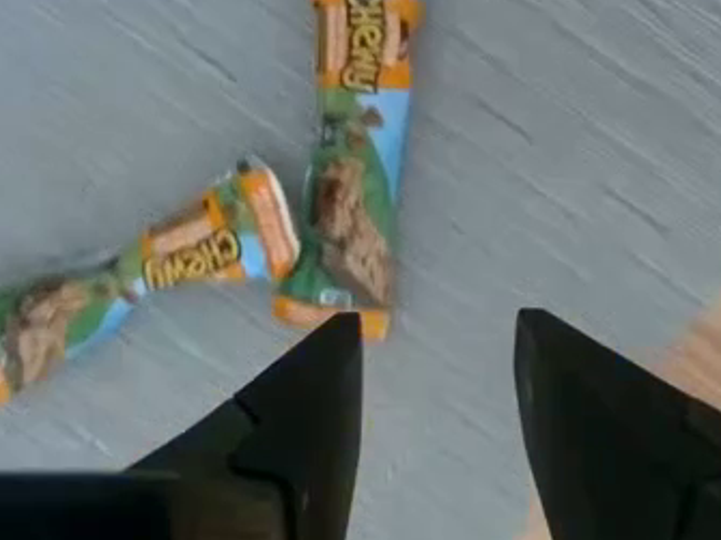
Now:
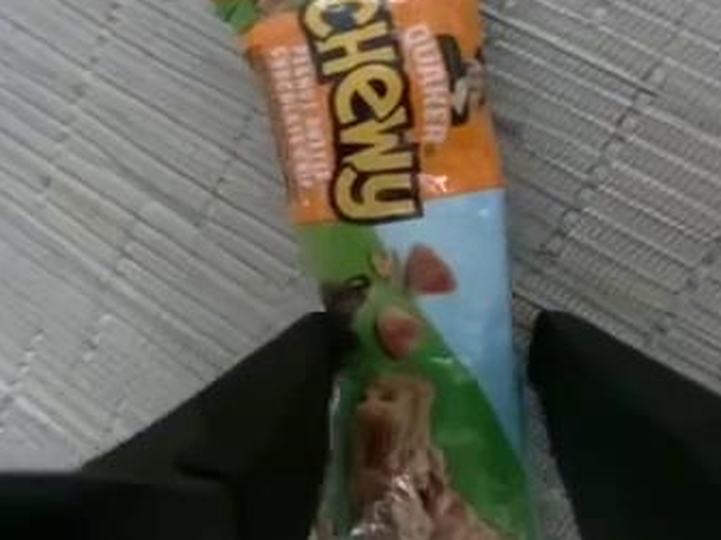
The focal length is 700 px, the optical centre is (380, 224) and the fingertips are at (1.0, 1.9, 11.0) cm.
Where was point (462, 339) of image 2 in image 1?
[381, 147]
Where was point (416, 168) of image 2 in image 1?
[378, 73]
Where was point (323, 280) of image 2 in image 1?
[326, 111]
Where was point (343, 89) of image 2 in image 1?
[357, 32]
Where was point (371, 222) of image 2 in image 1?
[354, 91]
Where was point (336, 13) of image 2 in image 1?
out of view
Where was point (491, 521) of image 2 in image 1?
[375, 225]
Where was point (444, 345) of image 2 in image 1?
[374, 148]
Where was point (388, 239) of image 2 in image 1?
[359, 100]
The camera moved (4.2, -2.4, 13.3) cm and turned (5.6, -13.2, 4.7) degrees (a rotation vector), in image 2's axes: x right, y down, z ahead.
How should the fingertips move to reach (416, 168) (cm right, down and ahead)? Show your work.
Same point in image 1: (378, 73)
Lens distortion: small
With the camera's turn undone = (378, 73) rotated by (-5.6, 13.2, -4.7) degrees = (531, 135)
Shift in x = 531 − 416 = 115 px
Pixels from centre = 531 − 380 = 151 px
Depth = (focal length × move right − pixels from centre × move ahead) ÷ shift = (700 × 4.2 − 151 × 13.3) ÷ 115 = (2940 − 2008.3) ÷ 115 = 931.7 ÷ 115 = 8.1 cm
Right of the camera = (x − centre x) × depth ÷ focal length = (416 − 380) × 8.1 ÷ 700 = 0.4 cm
Down from the camera = (y − centre y) × depth ÷ focal length = (168 − 224) × 8.1 ÷ 700 = -0.6 cm
Offset = (right, down, depth) − fingertips = (0.4, -0.6, 8.1) − (1.0, 1.9, 11.0) = (-0.6, -2.5, -2.9) cm
Would the fingertips close on that exact spot? no
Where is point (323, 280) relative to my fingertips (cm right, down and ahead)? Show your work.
Same point in image 1: (326, 111)
Lens distortion: small
With the camera's turn undone = (326, 111) rotated by (-5.6, 13.2, -4.7) degrees = (482, 178)
Shift in x = 482 − 323 = 159 px
Pixels from centre = 482 − 380 = 102 px
Depth = (focal length × move right − pixels from centre × move ahead) ÷ shift = (700 × 4.2 − 102 × 13.3) ÷ 159 = (2940 − 1356.6) ÷ 159 = 1583.4 ÷ 159 = 10.0 cm
Right of the camera = (x − centre x) × depth ÷ focal length = (323 − 380) × 10.0 ÷ 700 = -0.8 cm
Down from the camera = (y − centre y) × depth ÷ focal length = (280 − 224) × 10.0 ÷ 700 = 0.8 cm
Offset = (right, down, depth) − fingertips = (-0.8, 0.8, 10.0) − (1.0, 1.9, 11.0) = (-1.8, -1.1, -1.0) cm
Would the fingertips close on that exact spot? maybe
